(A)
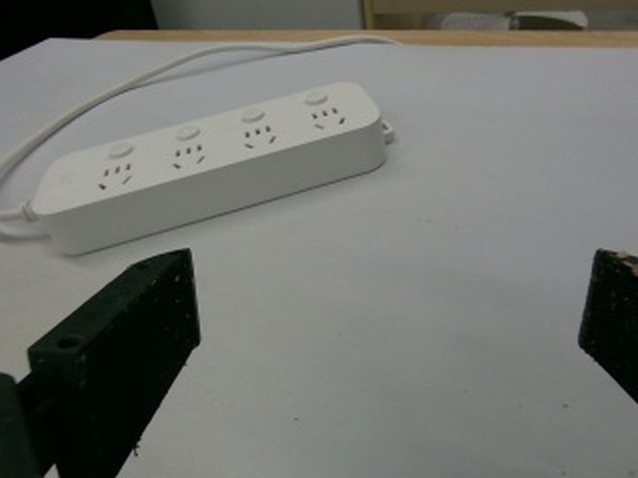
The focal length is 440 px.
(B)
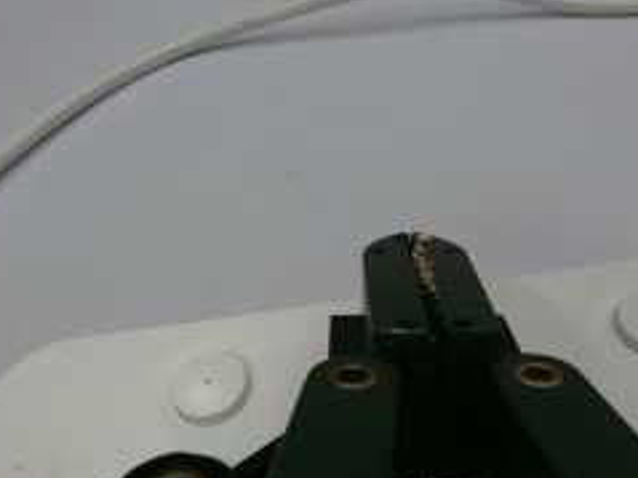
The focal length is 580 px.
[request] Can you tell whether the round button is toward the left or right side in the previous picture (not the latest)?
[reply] left
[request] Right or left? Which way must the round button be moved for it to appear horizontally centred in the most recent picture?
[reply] right
